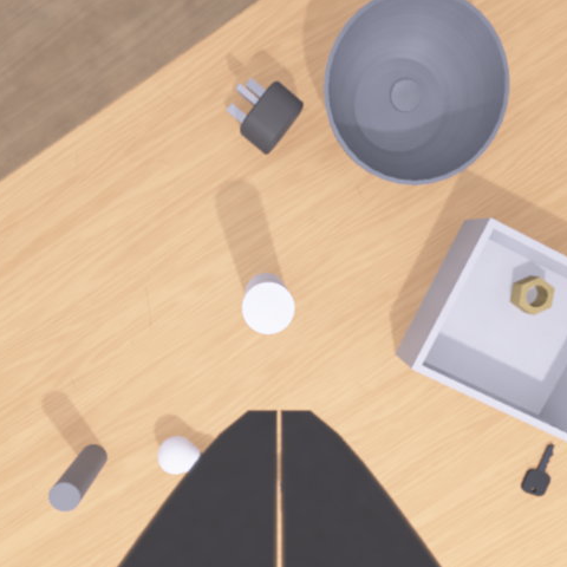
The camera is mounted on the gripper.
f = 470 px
Tell me if the tray located at 510,340 is beyond 200 millimetres from the camera. Answer yes or no.
yes

Tell me if the bulb located at 177,455 is beyond 700 millimetres from the camera. Answer yes or no.
no

Tell me if the bowl located at 444,76 is beyond 200 millimetres from the camera. Answer yes or no.
yes

Tell me if the key located at 539,475 is beyond 200 millimetres from the camera. Answer yes or no.
yes

Tell me if the nut located at 541,298 is beyond 200 millimetres from the camera. Answer yes or no.
yes

Tell me if the plug located at 266,113 is beyond 700 millimetres from the camera. Answer yes or no.
no

Distance from the tray located at 510,340 to the bulb located at 177,455? Report lengths in millimeters. No need to be exact. Don't use digits.
two hundred seventy-four millimetres

